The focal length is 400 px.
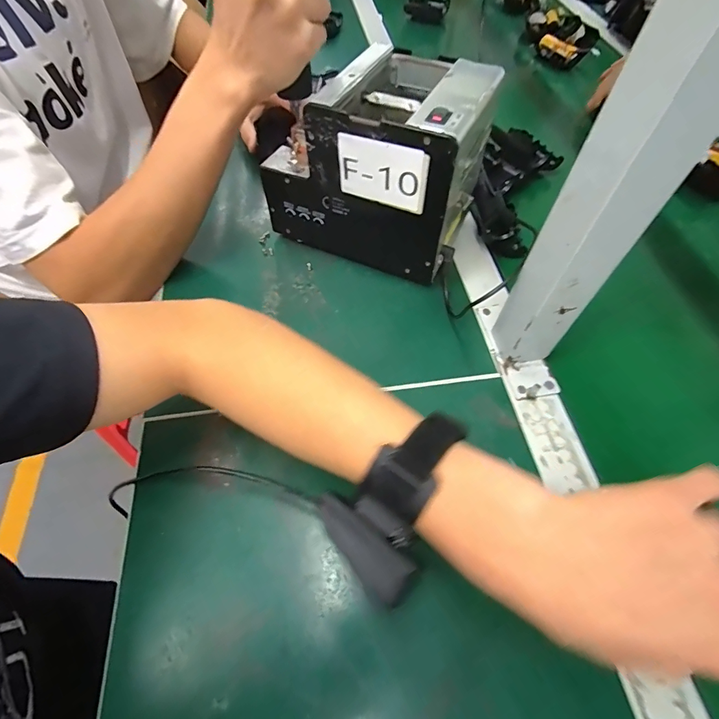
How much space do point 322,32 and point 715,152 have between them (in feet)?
1.628

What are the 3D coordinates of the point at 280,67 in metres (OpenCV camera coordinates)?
(-0.062, -0.229, 0.310)

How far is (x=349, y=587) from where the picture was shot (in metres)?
0.259

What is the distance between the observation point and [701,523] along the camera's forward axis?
0.182m

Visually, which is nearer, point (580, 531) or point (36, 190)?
point (580, 531)

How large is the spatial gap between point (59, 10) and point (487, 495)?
595mm

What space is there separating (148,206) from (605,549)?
397mm

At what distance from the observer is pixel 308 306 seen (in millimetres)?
381

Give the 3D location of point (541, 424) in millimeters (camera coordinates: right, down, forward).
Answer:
(147, 53, 320)

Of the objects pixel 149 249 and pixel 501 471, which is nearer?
pixel 501 471

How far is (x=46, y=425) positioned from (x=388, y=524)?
0.593ft

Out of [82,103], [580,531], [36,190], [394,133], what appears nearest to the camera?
[580,531]

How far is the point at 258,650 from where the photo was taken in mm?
242

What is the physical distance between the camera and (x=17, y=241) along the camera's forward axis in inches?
13.24

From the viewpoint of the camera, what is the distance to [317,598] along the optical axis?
256 millimetres

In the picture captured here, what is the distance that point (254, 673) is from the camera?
0.781 ft

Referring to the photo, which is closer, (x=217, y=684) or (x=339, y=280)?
(x=217, y=684)

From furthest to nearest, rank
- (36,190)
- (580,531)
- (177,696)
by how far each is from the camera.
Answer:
1. (36,190)
2. (177,696)
3. (580,531)

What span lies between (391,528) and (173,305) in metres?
0.199

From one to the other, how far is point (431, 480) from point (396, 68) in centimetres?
36.1

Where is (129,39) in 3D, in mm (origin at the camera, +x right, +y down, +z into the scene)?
(-330, -459, 568)

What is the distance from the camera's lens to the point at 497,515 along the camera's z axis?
19.3 centimetres

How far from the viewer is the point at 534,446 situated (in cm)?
30.9
